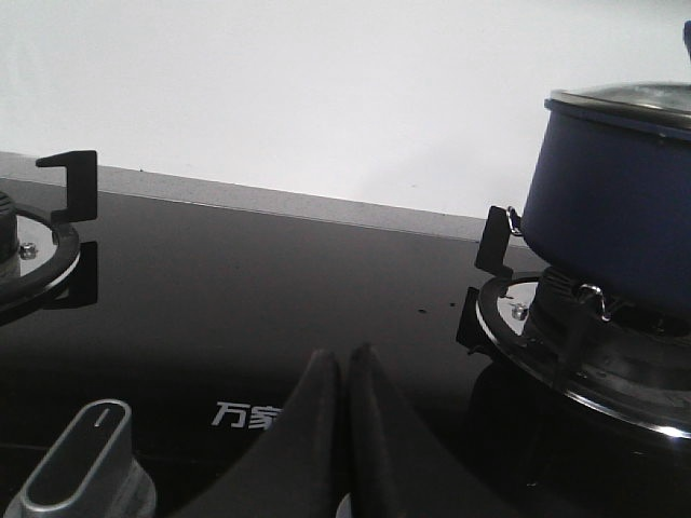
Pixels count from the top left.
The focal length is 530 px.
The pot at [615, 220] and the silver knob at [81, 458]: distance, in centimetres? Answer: 24.6 cm
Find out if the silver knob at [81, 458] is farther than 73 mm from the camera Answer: yep
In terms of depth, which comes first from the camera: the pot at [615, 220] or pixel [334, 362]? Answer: pixel [334, 362]
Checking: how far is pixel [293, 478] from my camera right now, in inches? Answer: 2.7 in
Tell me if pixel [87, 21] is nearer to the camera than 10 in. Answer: nope
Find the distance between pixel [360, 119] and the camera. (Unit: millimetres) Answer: 549 mm
